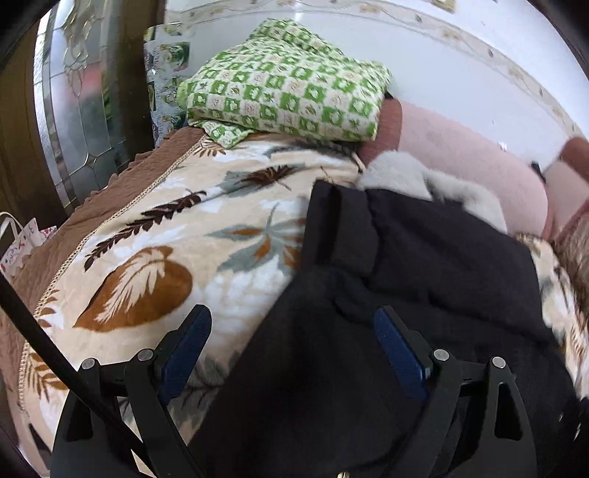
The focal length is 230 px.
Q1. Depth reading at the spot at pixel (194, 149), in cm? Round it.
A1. Roughly 48 centimeters.

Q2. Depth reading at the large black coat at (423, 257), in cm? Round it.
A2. Roughly 19 centimeters.

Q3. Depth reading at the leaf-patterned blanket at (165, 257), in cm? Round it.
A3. Roughly 22 centimeters.

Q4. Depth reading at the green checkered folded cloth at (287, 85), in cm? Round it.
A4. Roughly 39 centimeters.

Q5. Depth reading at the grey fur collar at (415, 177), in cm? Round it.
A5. Roughly 35 centimeters.

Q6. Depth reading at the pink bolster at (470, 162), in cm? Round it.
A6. Roughly 43 centimeters.

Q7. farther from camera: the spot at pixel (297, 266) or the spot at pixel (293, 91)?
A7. That's the spot at pixel (293, 91).

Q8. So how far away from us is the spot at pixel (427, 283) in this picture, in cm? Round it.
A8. Approximately 19 centimeters.

